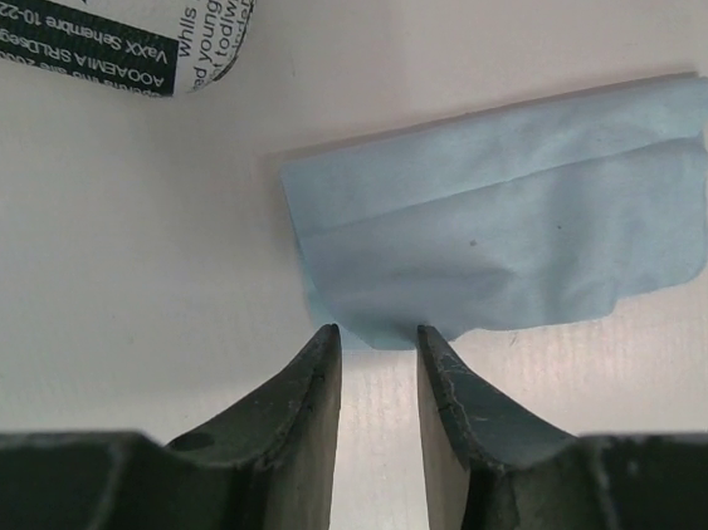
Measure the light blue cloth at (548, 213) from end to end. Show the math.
Real size ≈ 13.3 cm
Endpoints: (302, 259), (704, 184)
Size in the image = sqrt((704 - 302)^2 + (259 - 184)^2) = 409 px
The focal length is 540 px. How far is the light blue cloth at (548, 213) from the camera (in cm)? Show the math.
Distance = focal length * real size / size in the image = 540 * 13.3 / 409 = 17.6 cm
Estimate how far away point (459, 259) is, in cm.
17.4
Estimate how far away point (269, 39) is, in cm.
15.4
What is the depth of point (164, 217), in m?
0.161
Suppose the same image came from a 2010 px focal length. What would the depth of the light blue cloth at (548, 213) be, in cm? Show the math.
Distance = focal length * real size / size in the image = 2010 * 13.3 / 409 = 65.4 cm
